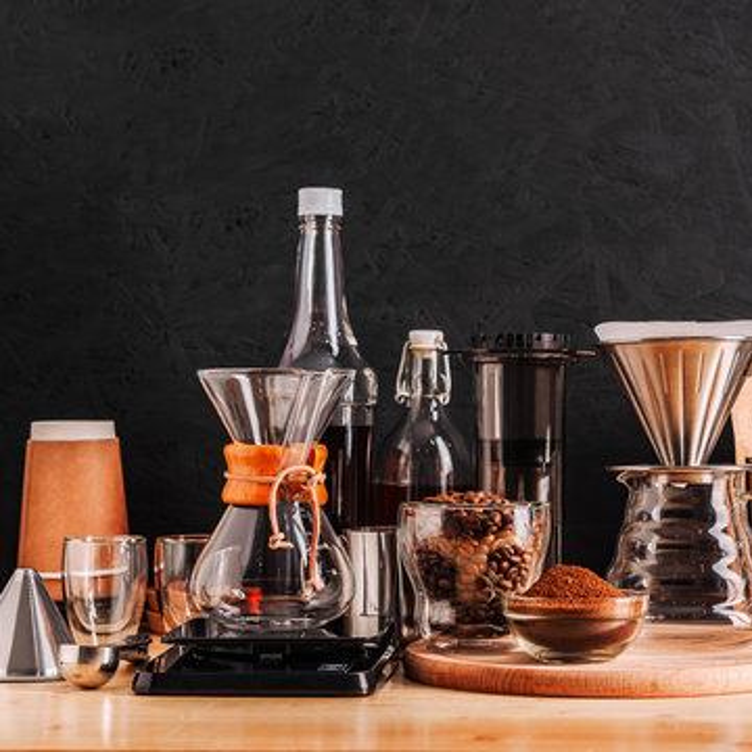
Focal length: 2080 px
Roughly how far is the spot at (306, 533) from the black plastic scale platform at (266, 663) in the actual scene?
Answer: 9.7 cm.
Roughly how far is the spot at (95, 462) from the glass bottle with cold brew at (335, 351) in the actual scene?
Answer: 22.2 cm.
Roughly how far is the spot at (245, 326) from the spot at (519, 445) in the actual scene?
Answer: 30.5 cm.
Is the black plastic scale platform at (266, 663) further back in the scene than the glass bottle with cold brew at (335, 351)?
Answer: No.
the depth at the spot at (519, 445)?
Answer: 164.7 cm.
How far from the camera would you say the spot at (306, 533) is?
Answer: 147.6 cm.
